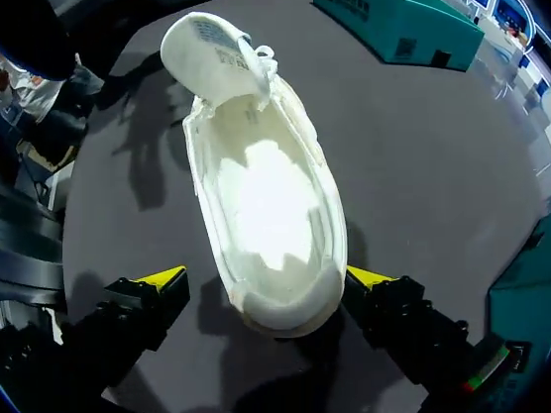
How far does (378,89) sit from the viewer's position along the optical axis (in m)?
0.251

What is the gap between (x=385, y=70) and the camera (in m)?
0.265

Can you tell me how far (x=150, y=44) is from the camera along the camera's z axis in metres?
0.380

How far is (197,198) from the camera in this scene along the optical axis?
0.717 ft

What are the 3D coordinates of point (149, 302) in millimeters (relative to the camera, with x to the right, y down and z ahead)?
(-48, 38, 65)

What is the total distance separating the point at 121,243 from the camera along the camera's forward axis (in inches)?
8.21

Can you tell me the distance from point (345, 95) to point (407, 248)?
0.209 meters

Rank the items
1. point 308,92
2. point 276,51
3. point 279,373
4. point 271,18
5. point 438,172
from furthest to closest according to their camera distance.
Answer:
point 271,18 > point 276,51 > point 308,92 > point 438,172 > point 279,373

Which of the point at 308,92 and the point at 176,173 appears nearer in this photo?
the point at 176,173

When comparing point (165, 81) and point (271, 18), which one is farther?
point (271, 18)

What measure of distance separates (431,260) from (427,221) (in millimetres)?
44

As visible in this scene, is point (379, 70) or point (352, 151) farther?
point (379, 70)

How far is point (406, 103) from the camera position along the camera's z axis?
240mm

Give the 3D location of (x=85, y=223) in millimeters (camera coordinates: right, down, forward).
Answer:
(-285, 31, 221)

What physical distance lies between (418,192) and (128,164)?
14.93 inches

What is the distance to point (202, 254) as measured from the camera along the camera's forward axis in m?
0.200

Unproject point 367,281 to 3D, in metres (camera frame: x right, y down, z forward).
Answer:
(0.043, 0.036, 0.088)

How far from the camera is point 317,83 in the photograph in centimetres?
26.0

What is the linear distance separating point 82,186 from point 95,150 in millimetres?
72

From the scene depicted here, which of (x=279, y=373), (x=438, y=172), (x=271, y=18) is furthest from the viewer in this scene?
(x=271, y=18)

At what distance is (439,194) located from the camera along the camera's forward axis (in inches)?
7.75

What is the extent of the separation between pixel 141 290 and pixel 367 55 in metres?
0.430

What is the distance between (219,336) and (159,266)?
98mm
